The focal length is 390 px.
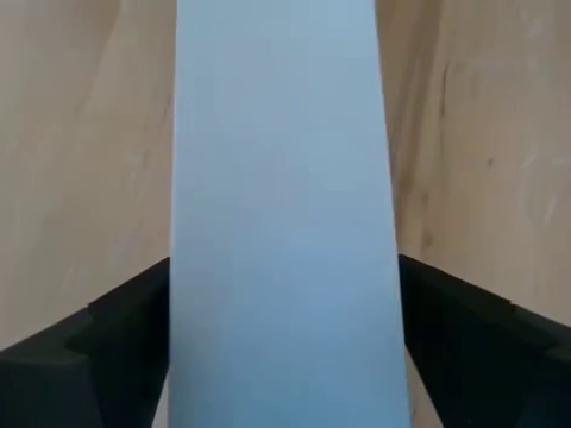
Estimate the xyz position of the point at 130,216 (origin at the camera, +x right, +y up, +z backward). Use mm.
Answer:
(-54, -1, -131)

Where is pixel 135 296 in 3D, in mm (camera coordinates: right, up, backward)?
(-30, -17, -75)

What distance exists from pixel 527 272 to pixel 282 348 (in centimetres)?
11.7

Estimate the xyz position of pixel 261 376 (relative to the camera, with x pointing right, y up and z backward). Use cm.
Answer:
(-0.5, -3.3, -7.9)

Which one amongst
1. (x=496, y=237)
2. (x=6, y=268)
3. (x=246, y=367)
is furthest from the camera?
(x=496, y=237)

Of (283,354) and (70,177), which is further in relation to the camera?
(70,177)

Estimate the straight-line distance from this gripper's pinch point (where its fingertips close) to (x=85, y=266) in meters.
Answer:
0.071

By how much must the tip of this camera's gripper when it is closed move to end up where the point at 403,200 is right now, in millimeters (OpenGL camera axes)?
(43, 24, -41)

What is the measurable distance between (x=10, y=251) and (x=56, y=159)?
0.035 metres

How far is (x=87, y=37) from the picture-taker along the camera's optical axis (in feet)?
0.463

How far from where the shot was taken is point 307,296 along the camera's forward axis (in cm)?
8.4

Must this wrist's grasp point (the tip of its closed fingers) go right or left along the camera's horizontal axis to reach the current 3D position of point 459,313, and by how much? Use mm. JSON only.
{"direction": "right", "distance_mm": 32}

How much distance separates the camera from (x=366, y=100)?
95mm

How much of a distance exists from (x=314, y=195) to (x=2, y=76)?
127 millimetres

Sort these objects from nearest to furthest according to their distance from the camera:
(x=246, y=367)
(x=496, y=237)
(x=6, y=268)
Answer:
(x=246, y=367) → (x=6, y=268) → (x=496, y=237)

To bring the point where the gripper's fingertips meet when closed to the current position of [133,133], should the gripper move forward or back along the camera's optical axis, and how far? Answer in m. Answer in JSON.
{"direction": "forward", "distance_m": 0.027}

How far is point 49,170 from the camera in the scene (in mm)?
129

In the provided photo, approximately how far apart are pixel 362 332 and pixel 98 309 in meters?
0.054

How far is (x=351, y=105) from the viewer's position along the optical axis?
94 mm

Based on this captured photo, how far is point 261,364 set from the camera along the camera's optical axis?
0.079 m

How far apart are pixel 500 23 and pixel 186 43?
14.9 centimetres

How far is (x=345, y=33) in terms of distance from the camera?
97mm

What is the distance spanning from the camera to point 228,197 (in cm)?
8.7

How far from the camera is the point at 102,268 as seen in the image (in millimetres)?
126

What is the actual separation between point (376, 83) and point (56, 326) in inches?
3.38

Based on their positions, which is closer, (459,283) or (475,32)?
(459,283)

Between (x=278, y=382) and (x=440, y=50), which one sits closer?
(x=278, y=382)
